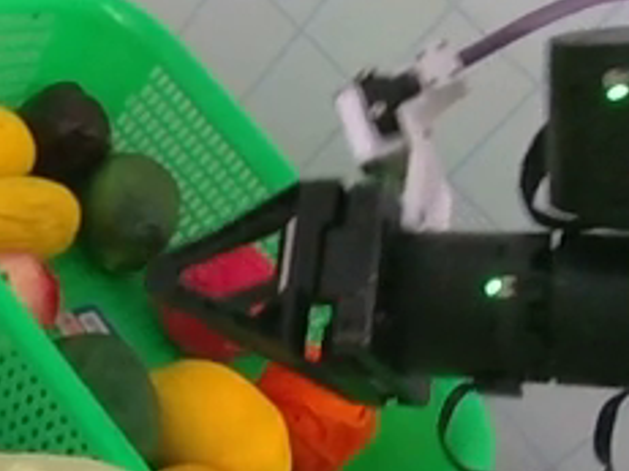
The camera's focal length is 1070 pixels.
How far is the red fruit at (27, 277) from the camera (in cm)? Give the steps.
True size: about 3.7 cm
Opposite edges: (4, 254), (58, 308)
Size in the image = sqrt((58 - 4)^2 + (308 - 254)^2) = 76 px
Depth = focal length * true size / size in the image = 1070 * 3.7 / 76 = 52.1 cm
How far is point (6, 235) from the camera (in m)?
0.537
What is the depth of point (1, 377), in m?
0.461
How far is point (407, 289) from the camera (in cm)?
38.7
